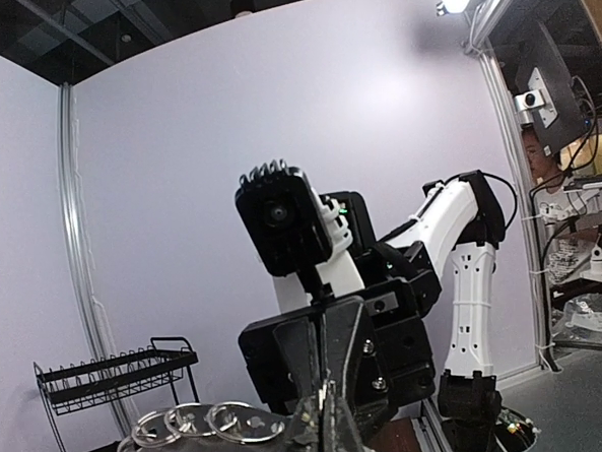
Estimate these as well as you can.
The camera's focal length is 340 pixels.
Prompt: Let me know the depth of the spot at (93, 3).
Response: The depth is 74.3 inches.

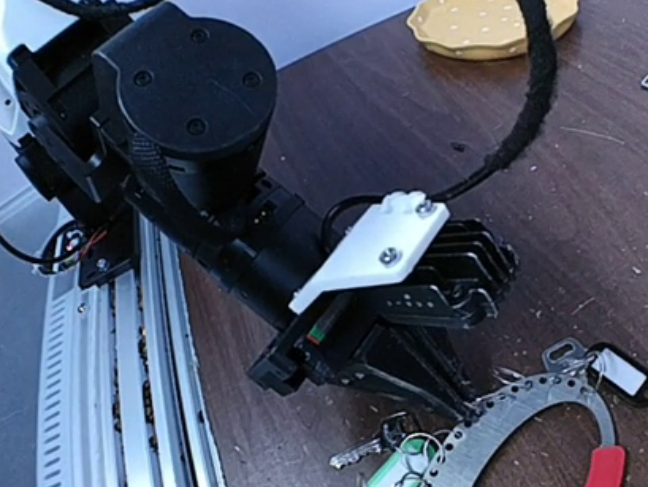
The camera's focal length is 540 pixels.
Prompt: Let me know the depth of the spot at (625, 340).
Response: The depth is 10.5 inches.

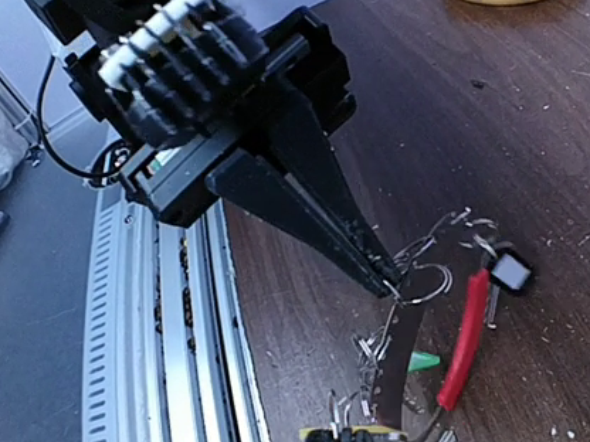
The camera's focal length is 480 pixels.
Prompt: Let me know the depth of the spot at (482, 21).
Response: The depth is 17.6 inches.

